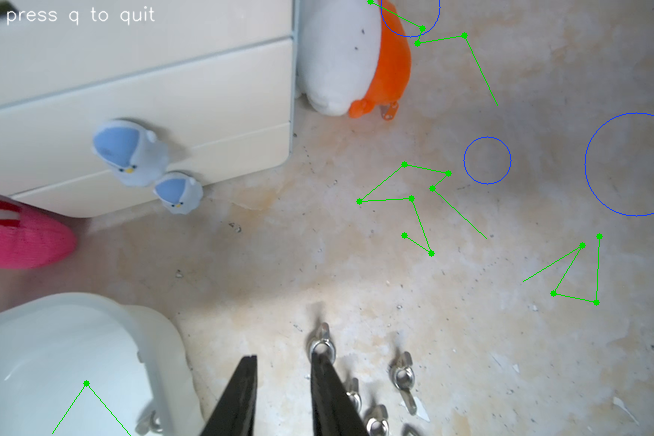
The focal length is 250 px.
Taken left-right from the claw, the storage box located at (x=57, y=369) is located sixteen centimetres left.
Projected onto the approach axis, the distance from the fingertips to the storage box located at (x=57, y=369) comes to five centimetres.
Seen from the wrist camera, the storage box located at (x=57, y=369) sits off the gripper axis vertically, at eight centimetres down.
